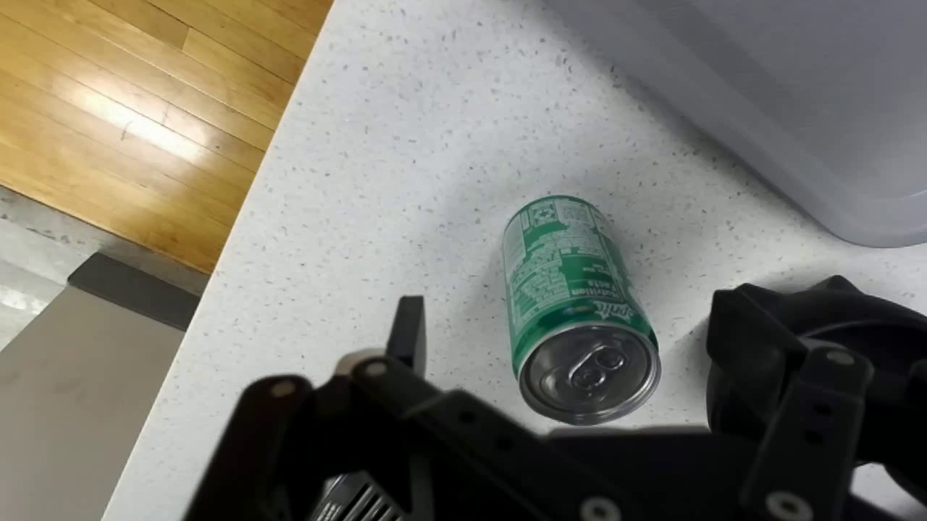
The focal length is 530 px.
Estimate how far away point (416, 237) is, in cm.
28.9
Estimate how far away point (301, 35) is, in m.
1.061
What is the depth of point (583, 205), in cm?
26.0
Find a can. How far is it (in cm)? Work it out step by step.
Location: (584, 339)
Opposite edges: (509, 331), (632, 290)
Size in pixels = √((632 − 509)² + (331 − 290)²) = 130 px
Real size ≈ 5.0 cm
Depth = focal length × real size / size in pixels = 530 × 5.0 / 130 = 20.4 cm
